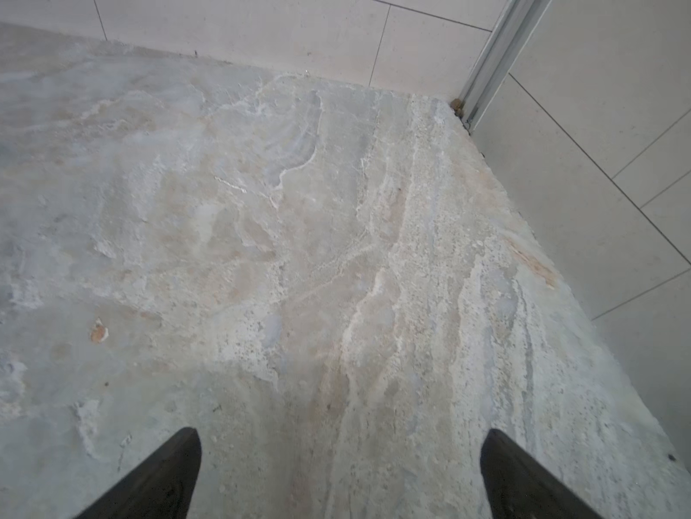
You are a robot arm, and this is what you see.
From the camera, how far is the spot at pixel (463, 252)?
25.6 centimeters
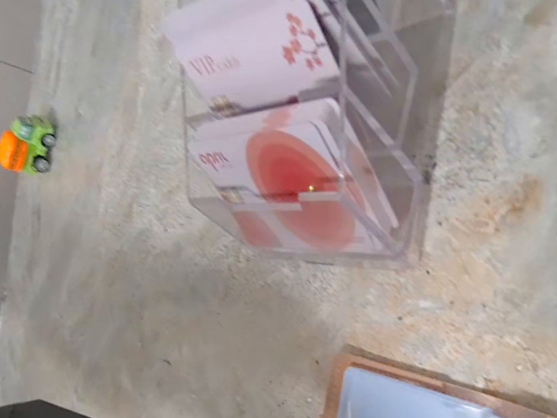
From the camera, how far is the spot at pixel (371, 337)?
24.1 centimeters
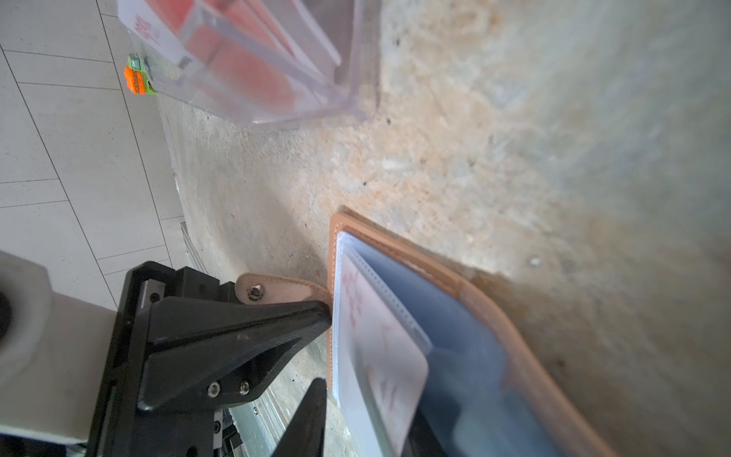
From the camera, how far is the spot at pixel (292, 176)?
13.2 centimeters
